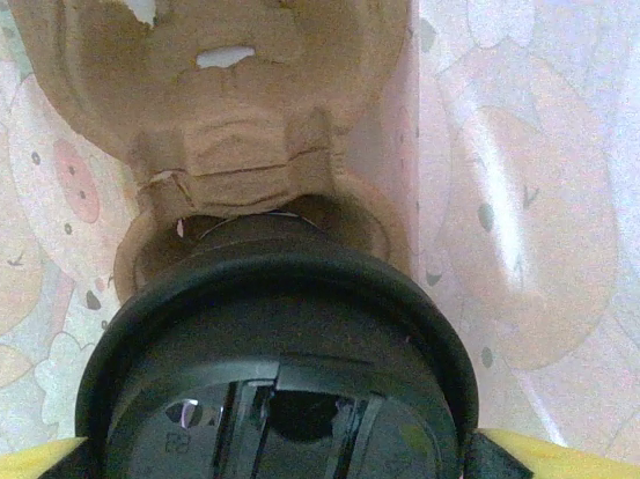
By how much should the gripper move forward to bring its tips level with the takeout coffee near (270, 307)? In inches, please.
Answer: 0.3 inches
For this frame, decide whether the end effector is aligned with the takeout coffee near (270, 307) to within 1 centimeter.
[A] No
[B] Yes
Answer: [A] No
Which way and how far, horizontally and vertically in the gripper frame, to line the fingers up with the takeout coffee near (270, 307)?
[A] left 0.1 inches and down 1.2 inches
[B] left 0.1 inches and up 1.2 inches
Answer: [B] left 0.1 inches and up 1.2 inches
